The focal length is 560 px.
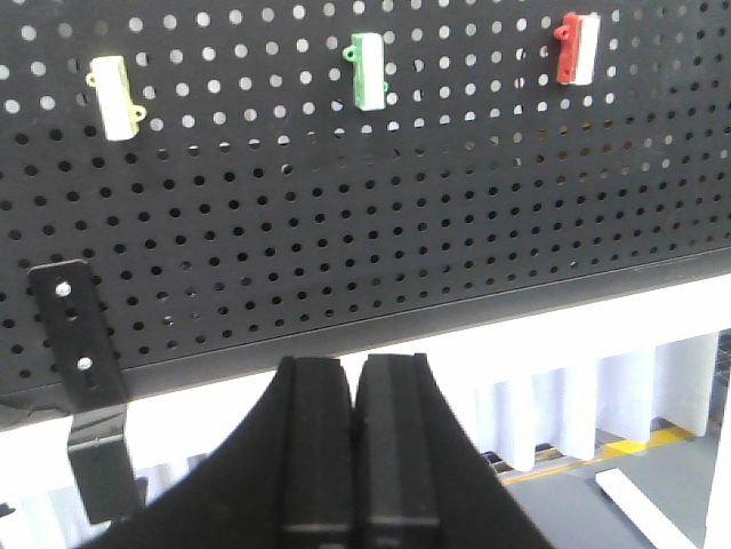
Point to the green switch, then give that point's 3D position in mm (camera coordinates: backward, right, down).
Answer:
[368,71], at (-284, 7, -90)

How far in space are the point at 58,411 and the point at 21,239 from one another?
0.337 feet

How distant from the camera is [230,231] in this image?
12.27 inches

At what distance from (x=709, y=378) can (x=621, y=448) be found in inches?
11.39

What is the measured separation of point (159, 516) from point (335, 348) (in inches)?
11.53

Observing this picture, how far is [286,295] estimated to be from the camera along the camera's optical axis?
0.334 m

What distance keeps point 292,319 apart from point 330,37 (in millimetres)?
162

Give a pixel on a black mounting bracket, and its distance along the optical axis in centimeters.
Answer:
(86, 390), 31.7 centimeters

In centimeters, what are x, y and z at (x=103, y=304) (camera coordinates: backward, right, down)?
(-31.2, -13.8, 3.0)

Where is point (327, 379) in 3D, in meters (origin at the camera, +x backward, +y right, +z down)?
(-0.101, -0.005, 0.023)

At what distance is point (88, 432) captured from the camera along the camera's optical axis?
0.306 metres

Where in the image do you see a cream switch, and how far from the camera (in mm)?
[115, 96], 264 mm

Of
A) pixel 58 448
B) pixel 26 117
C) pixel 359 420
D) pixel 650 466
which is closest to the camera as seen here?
pixel 359 420

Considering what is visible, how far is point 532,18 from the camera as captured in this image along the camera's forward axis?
1.039 feet

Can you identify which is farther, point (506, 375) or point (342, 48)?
point (506, 375)

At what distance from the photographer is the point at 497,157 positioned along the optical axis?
33.9 cm

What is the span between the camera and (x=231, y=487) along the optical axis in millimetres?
70

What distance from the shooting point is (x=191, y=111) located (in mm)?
286

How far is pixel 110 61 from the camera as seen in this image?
260 mm

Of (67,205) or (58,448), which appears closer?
(67,205)
